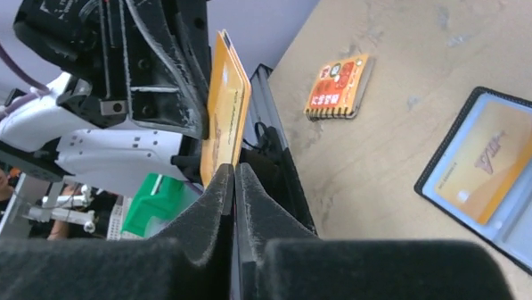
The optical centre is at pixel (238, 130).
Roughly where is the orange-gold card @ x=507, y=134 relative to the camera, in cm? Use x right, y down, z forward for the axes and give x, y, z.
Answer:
[19.9, 0.3, 28.3]
